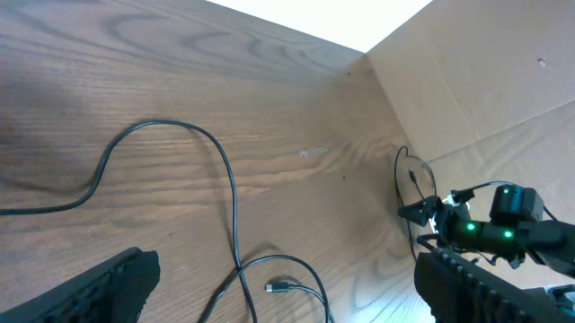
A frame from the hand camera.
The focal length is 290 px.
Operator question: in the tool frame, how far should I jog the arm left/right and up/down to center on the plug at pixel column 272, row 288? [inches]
left: 0.8 in / down: 8.9 in
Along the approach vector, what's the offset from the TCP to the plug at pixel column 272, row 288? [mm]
approximately 182 mm
